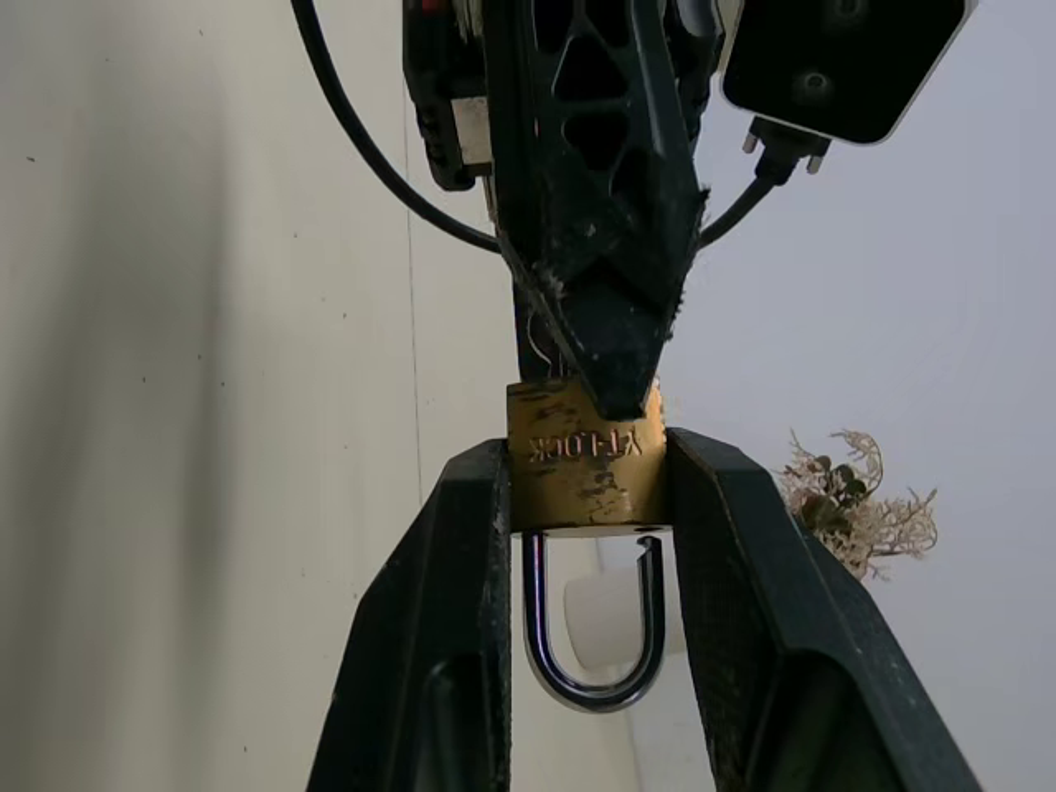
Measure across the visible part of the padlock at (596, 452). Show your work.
Actual span ≈ 2.2 cm
Opposite edges: (509, 452), (665, 452)
Apparent span = 665 − 509 = 156 px
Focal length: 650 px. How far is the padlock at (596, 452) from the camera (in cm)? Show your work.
Distance from the camera = focal length × actual span / apparent span = 650 × 2.2 / 156 = 9.2 cm
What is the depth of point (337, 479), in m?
0.26
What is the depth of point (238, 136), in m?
0.26
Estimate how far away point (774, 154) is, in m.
0.17
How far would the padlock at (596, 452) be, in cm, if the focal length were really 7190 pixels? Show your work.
Distance from the camera = focal length × actual span / apparent span = 7190 × 2.2 / 156 = 101.4 cm
